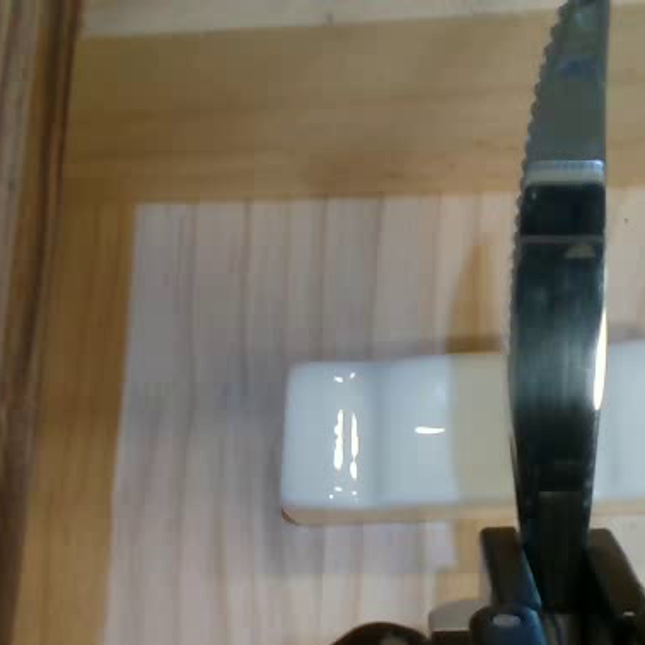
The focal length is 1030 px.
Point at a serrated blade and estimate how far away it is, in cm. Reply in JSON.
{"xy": [558, 273], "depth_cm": 16.1}
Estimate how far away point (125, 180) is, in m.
0.321
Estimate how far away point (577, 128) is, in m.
0.160
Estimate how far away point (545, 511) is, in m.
0.171
